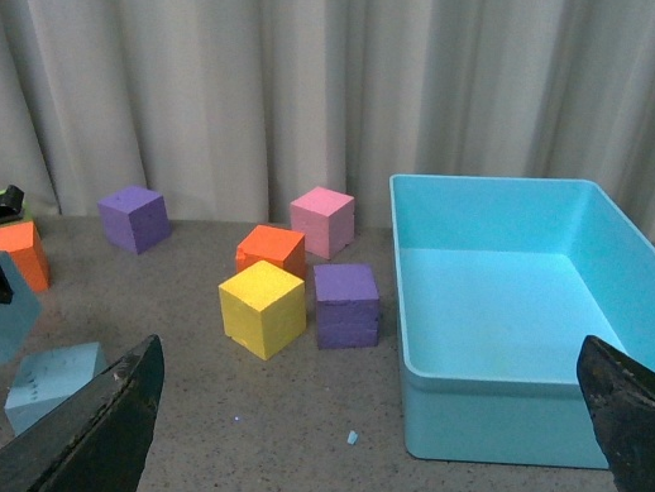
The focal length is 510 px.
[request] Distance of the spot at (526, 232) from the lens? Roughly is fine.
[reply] 0.63 m
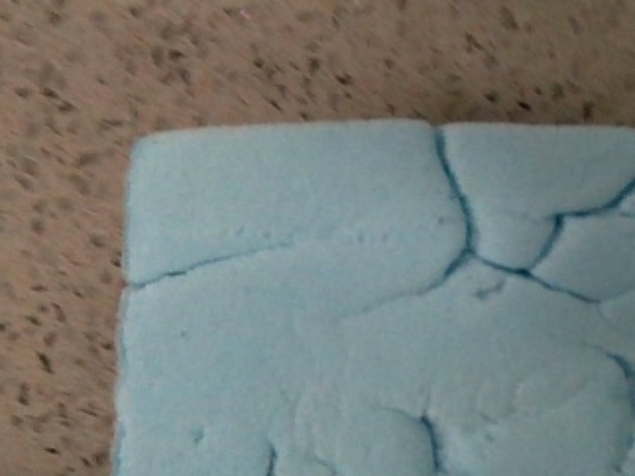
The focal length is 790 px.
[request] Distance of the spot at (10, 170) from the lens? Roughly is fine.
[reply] 0.13 m
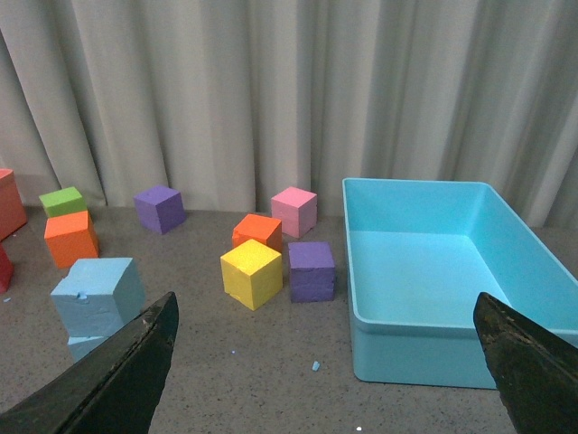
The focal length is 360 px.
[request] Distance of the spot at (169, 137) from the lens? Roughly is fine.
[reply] 0.68 m
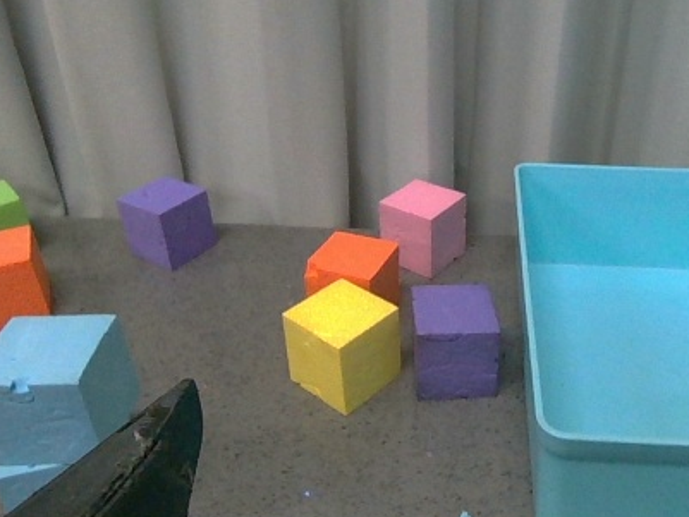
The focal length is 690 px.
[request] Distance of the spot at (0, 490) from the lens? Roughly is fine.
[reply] 0.39 m
